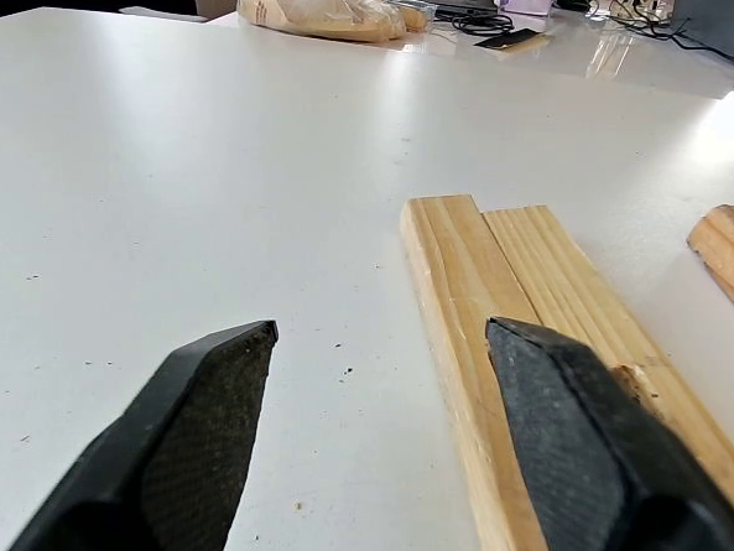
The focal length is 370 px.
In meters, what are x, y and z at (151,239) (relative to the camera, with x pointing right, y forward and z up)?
(-0.098, 0.176, 0.016)

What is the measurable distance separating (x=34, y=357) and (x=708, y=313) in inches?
10.81

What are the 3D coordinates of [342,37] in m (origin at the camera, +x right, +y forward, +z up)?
(-0.030, 0.484, 0.287)

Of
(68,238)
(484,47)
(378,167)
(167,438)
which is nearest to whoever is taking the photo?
(167,438)

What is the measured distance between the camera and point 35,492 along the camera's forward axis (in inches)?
3.72

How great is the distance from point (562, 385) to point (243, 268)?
13.8 centimetres

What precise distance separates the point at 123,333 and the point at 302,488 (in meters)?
0.087

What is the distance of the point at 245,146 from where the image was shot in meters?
0.249

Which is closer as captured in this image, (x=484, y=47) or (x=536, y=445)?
(x=536, y=445)

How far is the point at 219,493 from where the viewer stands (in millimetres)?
66

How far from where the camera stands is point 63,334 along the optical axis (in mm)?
133

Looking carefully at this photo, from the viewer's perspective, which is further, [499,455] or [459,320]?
[459,320]

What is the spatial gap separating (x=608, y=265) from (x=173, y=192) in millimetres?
229

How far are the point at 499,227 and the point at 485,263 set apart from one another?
28 millimetres

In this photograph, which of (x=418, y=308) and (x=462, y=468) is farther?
(x=418, y=308)

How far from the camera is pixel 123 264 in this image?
16.2 cm

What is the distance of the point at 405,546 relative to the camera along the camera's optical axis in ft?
0.304

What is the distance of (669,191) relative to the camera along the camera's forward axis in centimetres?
25.9

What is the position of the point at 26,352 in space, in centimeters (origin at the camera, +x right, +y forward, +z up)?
(-11.5, 12.7, -2.6)

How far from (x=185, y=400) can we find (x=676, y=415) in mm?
131

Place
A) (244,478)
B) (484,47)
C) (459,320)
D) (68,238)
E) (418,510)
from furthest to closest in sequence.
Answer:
(484,47) → (68,238) → (459,320) → (418,510) → (244,478)

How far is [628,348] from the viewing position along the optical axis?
0.411 feet

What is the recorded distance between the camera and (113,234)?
0.576ft
